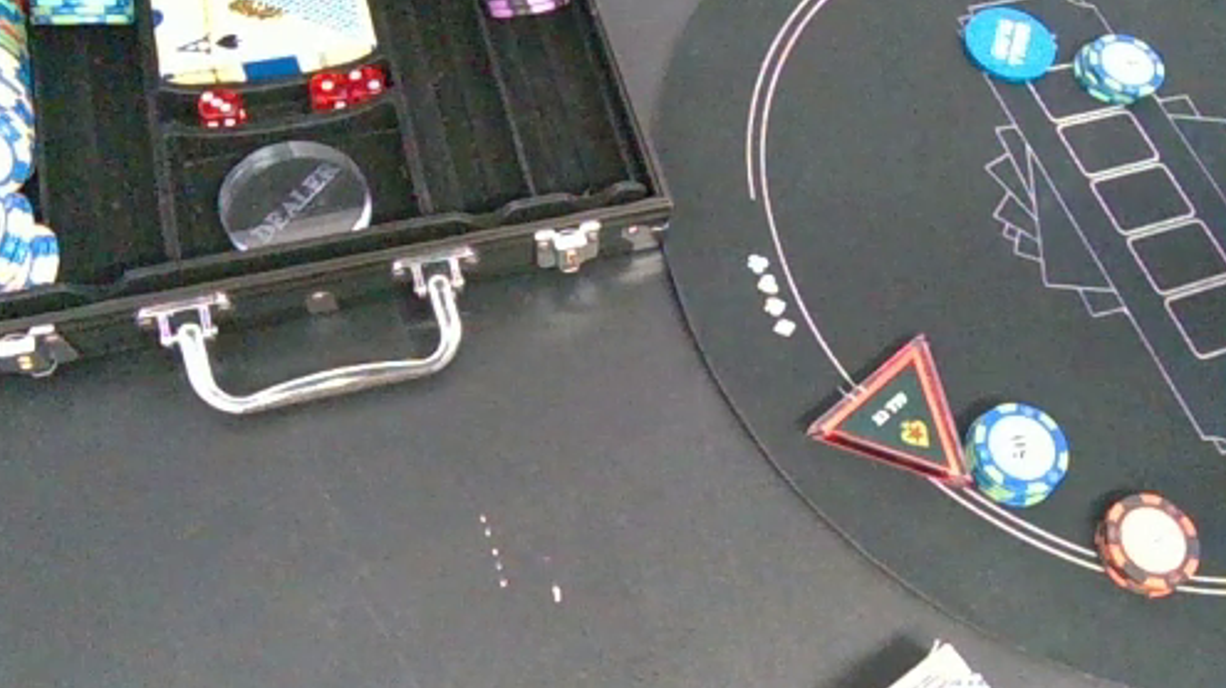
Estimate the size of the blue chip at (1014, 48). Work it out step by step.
True size ≈ 4.8 cm
Edge pixels: (978, 12), (1041, 75)
Size in pixels = √((1041 - 978)² + (75 - 12)²) = 89 px
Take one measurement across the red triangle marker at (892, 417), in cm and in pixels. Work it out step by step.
True size ≈ 5.5 cm
Edge pixels: (862, 381), (947, 481)
Size in pixels = √((947 - 862)² + (481 - 381)²) = 131 px
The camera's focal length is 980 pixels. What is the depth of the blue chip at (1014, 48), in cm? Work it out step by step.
Distance = focal length · true size / size in pixels = 980 · 4.8 / 89 = 52.9 cm
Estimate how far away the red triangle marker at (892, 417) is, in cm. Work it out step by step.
Distance = focal length · true size / size in pixels = 980 · 5.5 / 131 = 41.1 cm
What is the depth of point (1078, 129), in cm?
49.3
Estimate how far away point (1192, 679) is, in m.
0.382
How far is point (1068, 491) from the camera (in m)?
0.409
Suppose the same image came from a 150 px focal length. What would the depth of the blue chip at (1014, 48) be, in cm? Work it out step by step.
Distance = focal length · true size / size in pixels = 150 · 4.8 / 89 = 8.1 cm
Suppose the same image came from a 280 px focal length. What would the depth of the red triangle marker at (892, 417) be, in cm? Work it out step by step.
Distance = focal length · true size / size in pixels = 280 · 5.5 / 131 = 11.8 cm
